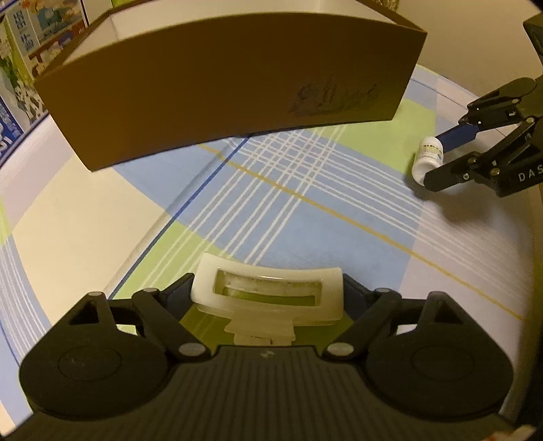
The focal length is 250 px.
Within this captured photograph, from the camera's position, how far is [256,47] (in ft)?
0.511

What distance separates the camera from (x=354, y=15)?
0.790ft

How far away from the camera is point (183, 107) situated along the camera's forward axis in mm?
189

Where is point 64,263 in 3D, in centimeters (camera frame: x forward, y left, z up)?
(16.8, 17.9, -4.3)

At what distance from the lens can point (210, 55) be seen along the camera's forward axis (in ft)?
0.502

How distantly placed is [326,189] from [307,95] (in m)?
0.087

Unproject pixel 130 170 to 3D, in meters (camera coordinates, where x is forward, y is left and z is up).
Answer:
(0.217, 0.131, 0.044)

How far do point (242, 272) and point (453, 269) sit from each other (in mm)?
172

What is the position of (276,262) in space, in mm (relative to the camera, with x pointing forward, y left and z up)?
(176, -7, -33)

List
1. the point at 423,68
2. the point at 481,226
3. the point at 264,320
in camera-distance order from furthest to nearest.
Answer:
the point at 423,68, the point at 481,226, the point at 264,320

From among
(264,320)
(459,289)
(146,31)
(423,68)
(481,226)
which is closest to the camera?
(264,320)

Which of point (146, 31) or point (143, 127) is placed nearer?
point (143, 127)

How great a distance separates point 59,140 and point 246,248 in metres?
0.302

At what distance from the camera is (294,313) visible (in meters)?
0.123

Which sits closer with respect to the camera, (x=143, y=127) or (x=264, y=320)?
(x=264, y=320)

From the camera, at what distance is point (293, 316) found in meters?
0.121

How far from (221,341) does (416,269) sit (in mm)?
152

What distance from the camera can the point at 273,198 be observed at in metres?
0.203

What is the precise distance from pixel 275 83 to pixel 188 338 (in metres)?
0.193

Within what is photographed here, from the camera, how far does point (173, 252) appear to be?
0.588 feet

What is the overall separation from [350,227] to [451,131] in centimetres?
13.7

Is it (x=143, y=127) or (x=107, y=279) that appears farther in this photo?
(x=143, y=127)

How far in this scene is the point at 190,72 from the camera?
0.162 meters
